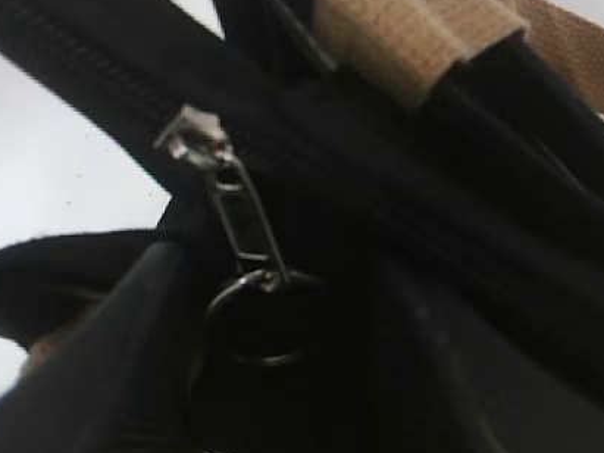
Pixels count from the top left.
What's the camera's distance to pixel (556, 187)?
Options: 119 millimeters | 74 millimeters
119 millimeters
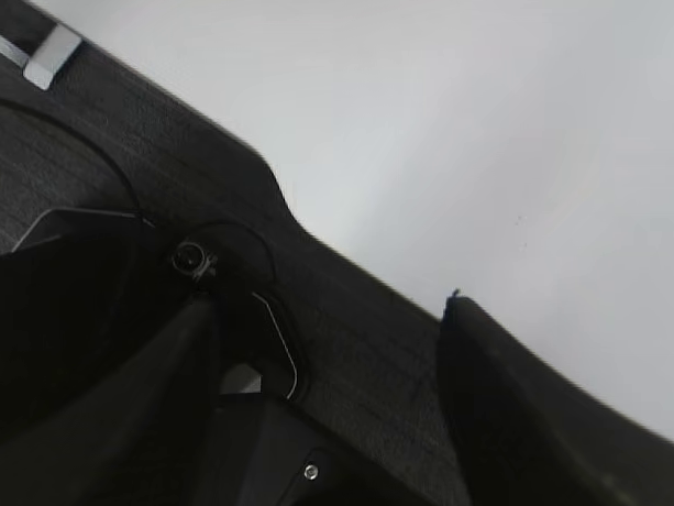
What's the camera's distance to pixel (642, 426)?
Options: 157 millimeters | 86 millimeters | 288 millimeters
288 millimeters
